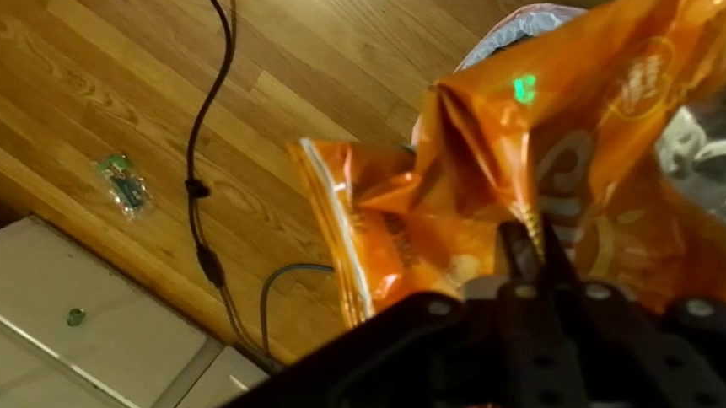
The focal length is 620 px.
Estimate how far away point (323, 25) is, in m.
1.094
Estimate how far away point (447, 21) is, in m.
1.045
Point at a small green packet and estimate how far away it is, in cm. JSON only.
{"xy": [123, 185], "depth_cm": 130.9}
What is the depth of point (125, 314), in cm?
131.5
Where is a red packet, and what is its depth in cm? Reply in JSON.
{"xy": [609, 141], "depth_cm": 15.0}
